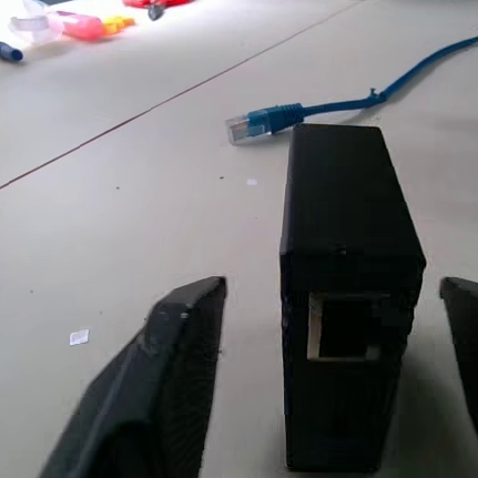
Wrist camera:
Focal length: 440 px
<question>How broad is the small black box? I need it in inches. Just the number.</question>
<answer>0.9</answer>
<question>Whats the length of the small black box
I need it in inches. Just the number.</question>
<answer>3.4</answer>
<question>Give the depth of the small black box relative to the camera. I need it in inches. Just the number.</question>
<answer>3.0</answer>
